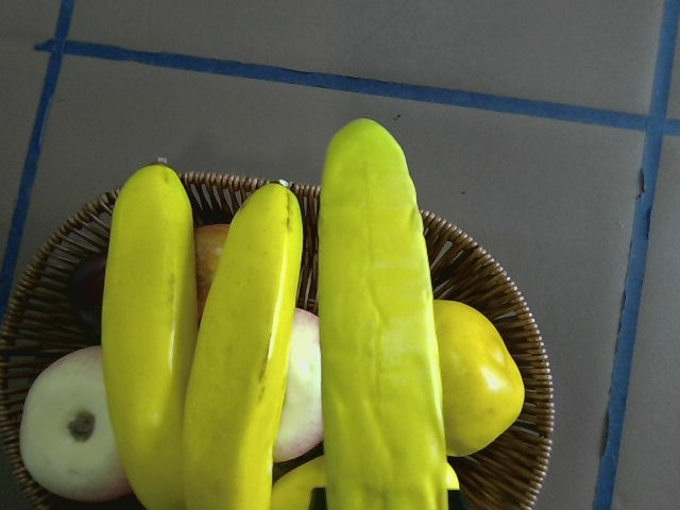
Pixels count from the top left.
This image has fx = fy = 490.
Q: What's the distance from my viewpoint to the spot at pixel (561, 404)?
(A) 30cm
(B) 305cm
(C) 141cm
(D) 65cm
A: (A)
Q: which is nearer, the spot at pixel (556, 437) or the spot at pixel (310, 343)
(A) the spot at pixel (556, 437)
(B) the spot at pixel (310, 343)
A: (B)
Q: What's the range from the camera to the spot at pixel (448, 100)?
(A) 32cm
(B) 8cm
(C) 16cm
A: (A)
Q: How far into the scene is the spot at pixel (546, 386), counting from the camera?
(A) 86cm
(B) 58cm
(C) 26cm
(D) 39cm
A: (C)
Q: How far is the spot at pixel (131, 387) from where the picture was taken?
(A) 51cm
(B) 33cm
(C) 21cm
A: (C)
